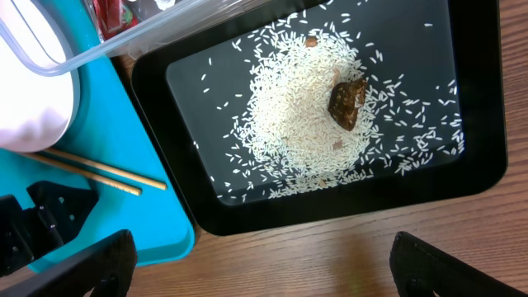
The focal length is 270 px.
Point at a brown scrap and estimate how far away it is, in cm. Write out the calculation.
Pixel: (349, 91)
Opposite edges: (337, 122), (354, 81)
Span in the image = √((354 − 337)² + (122 − 81)²) = 44 px
Real span ≈ 3.6 cm
Depth = focal length × real span / span in the image = 270 × 3.6 / 44 = 22.1 cm
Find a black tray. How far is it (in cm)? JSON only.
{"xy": [466, 176], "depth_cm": 23.2}
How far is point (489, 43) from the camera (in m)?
0.19
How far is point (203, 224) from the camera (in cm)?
28.4
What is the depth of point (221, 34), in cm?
23.5
